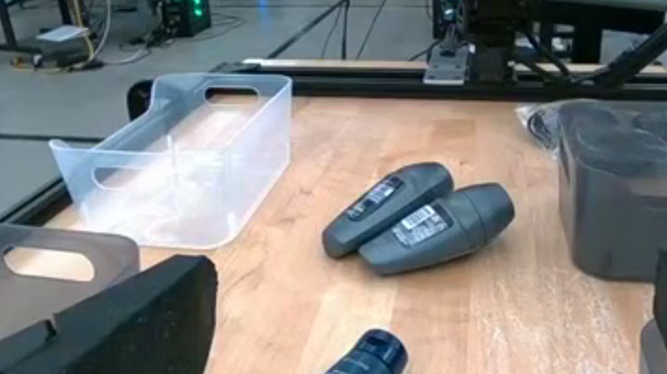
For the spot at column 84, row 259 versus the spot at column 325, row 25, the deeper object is the spot at column 325, row 25.
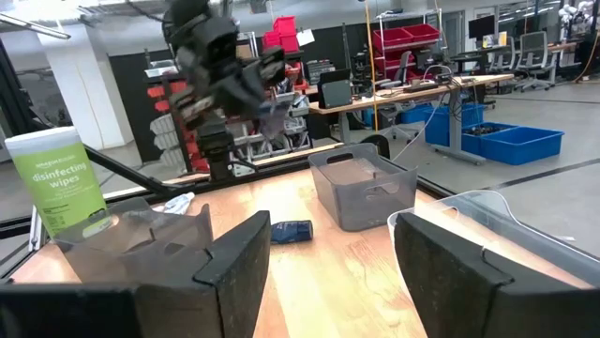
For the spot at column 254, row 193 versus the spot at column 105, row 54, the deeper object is the spot at column 105, row 54.
